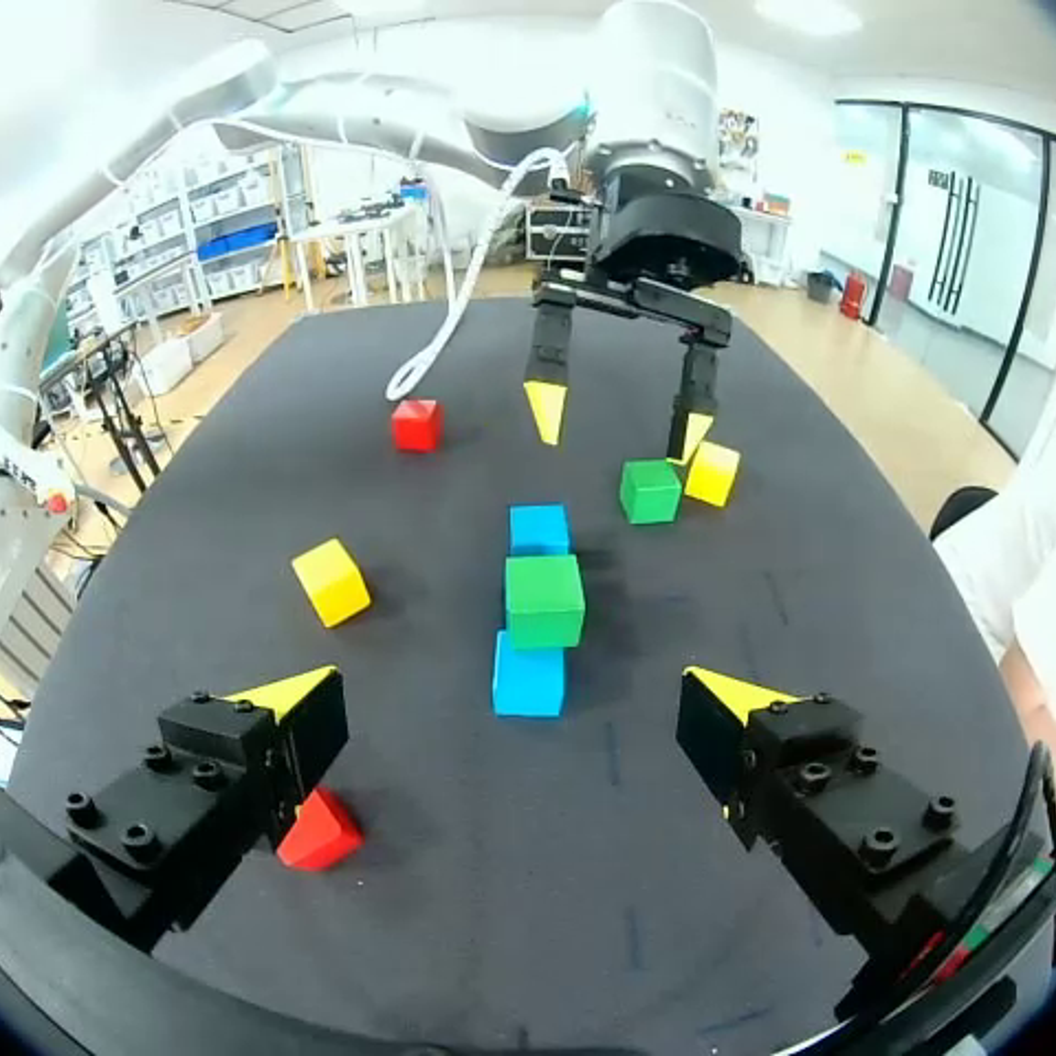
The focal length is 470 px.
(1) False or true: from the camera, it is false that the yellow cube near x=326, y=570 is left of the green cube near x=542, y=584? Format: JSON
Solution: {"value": "false"}
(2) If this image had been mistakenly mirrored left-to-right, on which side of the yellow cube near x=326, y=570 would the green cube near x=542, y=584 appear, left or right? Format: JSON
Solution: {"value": "left"}
